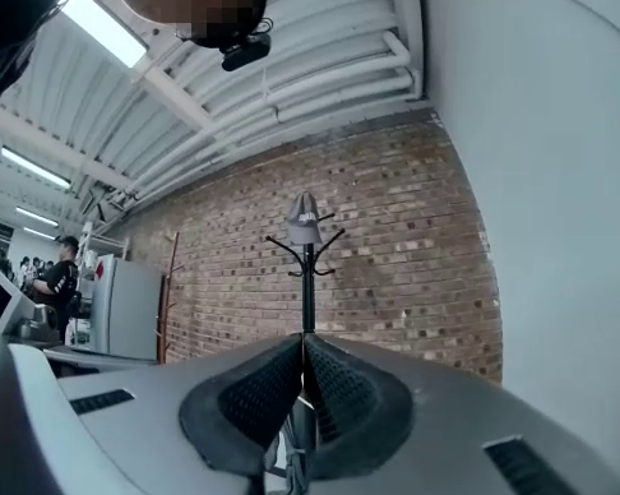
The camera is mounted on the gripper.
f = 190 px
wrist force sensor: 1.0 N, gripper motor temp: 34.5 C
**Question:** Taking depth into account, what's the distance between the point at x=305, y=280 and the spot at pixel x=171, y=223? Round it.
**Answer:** roughly 2.0 m

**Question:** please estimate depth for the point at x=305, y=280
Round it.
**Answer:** Depth: 0.9 m.

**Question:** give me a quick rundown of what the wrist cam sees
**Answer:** The gripper's two dark, textured fingers are in the foreground, pointing at a black coat stand with a grey cap on top. Behind it is a brick wall, with a plain pale wall on the right and white pipes and strip lights overhead. On the left there's a person in dark clothes near a pale cabinet or fridge.

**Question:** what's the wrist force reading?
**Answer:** 1.0 N

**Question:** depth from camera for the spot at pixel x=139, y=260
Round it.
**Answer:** 2.1 m.

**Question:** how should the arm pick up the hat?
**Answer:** Pinch it gently by the fabric and lift straight up so it clears the hooks without tipping the stand.

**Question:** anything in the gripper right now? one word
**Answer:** Nothing

